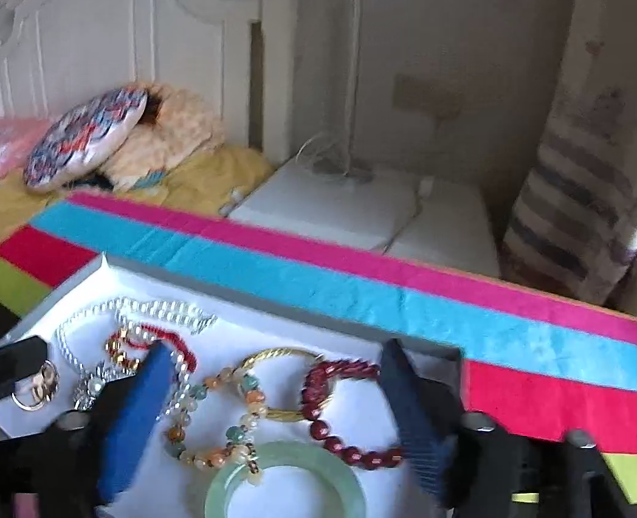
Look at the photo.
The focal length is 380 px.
Question: From the camera's point of view, is the spot at (234,142) or the spot at (72,163) farther away?
[1] the spot at (234,142)
[2] the spot at (72,163)
Answer: [1]

Question: From the camera's point of view, is the spot at (535,453) or the spot at (419,176) farther away?
[1] the spot at (419,176)
[2] the spot at (535,453)
Answer: [1]

Question: From the camera's point of view, is the spot at (539,194) or the spot at (376,63) farther away?
[1] the spot at (376,63)
[2] the spot at (539,194)
Answer: [1]

Question: Find the depth of the spot at (495,102).
[1] 56 inches
[2] 32 inches
[3] 18 inches
Answer: [2]

Question: Next, the distance between the spot at (419,176) and the spot at (539,194).
[1] 26 inches
[2] 15 inches
Answer: [2]

Question: Kindly provide the distance between the spot at (535,453) and the spot at (72,163).
[1] 62 inches
[2] 203 inches
[3] 112 inches
[4] 34 inches
Answer: [4]

